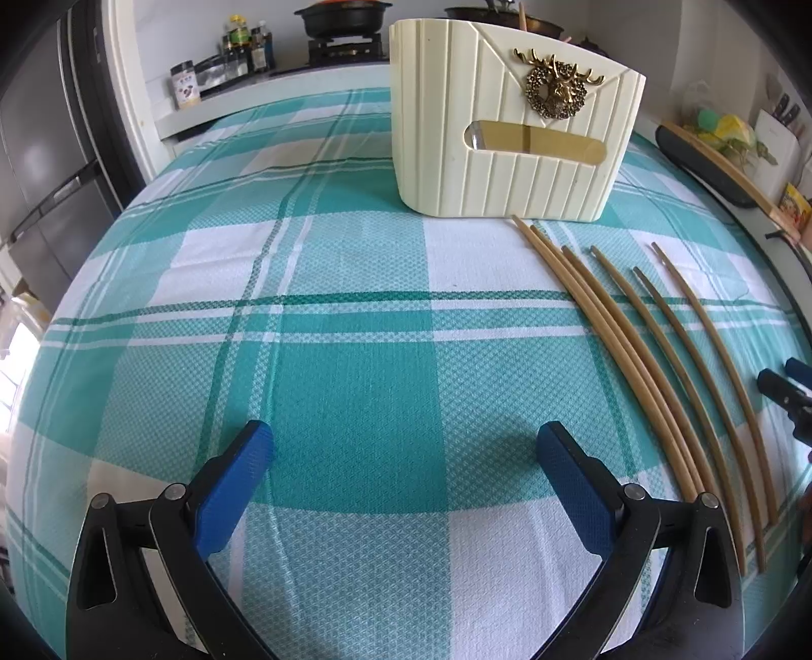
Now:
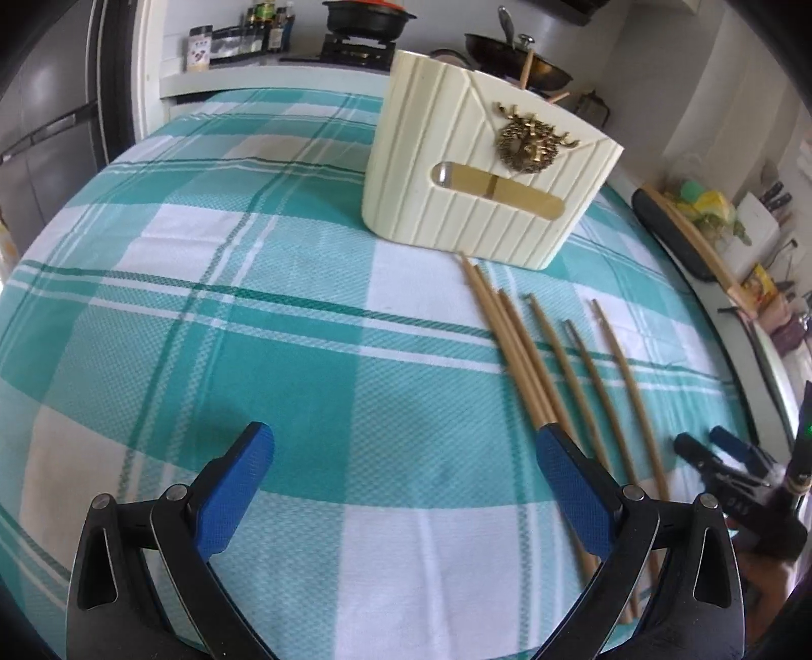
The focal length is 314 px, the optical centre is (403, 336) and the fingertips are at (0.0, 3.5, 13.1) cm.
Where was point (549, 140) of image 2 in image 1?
[575, 80]
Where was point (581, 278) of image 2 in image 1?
[634, 223]
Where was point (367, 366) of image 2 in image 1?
[446, 352]
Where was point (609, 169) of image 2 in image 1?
[638, 102]
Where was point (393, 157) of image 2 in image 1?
[421, 127]
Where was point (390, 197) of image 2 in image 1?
[427, 170]
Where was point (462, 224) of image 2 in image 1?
[508, 185]
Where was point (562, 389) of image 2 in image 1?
[648, 341]
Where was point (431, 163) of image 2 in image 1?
[463, 125]
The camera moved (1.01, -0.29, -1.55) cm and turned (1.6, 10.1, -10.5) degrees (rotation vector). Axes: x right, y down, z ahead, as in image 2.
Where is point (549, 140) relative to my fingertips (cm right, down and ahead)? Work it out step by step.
In image 1: (575, 80)
Lens distortion: too large to triangulate
Estimated depth: about 14.2 cm
Right of the camera: about 8.5 cm
Down from the camera: about -11.4 cm
Offset = (right, down, depth) - fingertips = (8.5, -11.4, 14.2) - (0.0, 3.5, 13.1) = (8.5, -14.9, 1.1) cm
Would the fingertips close on that exact spot? no
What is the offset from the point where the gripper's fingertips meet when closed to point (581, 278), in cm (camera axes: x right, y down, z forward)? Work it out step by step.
In image 1: (634, 223)
Lens distortion: too large to triangulate
Estimated depth: about 25.3 cm
Right of the camera: about 16.5 cm
Down from the camera: about -5.3 cm
Offset = (right, down, depth) - fingertips = (16.5, -5.3, 25.3) - (0.0, 3.5, 13.1) = (16.5, -8.8, 12.2) cm
Would the fingertips close on that exact spot? no
